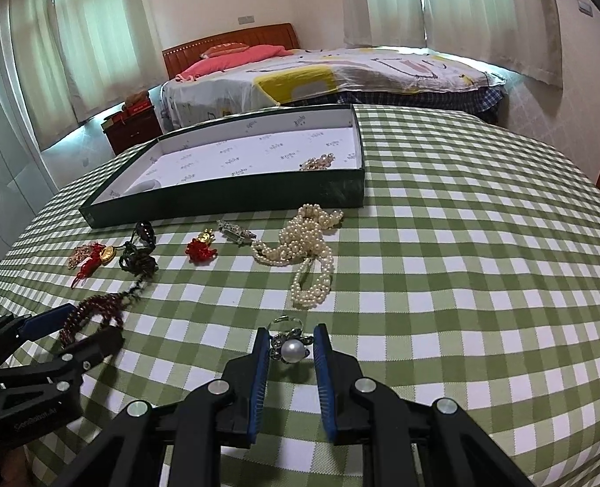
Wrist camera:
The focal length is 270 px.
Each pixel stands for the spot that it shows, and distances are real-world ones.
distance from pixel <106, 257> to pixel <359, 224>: 233 millimeters
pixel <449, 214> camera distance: 194 millimeters
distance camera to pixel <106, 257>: 212 millimeters
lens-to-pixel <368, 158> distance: 280 millimeters
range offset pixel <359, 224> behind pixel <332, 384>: 123 millimeters
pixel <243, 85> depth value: 581 millimeters
